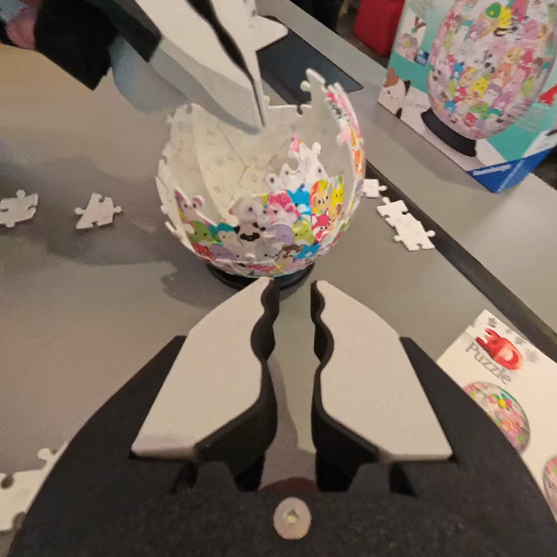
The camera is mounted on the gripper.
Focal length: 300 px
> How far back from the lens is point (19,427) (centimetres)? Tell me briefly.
Point (19,427) has a depth from the camera of 17.0 cm.
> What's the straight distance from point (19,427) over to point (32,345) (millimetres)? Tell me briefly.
Taking depth into account, point (19,427) and point (32,345) are 50 mm apart.
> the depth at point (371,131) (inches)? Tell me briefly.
The range from the camera to point (371,131) is 14.4 in.
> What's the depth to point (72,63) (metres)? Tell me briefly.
The z-distance from the camera to point (72,63) is 0.137 m.
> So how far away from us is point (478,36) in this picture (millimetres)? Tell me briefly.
The estimated depth of point (478,36) from the camera is 281 mm.
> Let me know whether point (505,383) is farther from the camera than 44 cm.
no
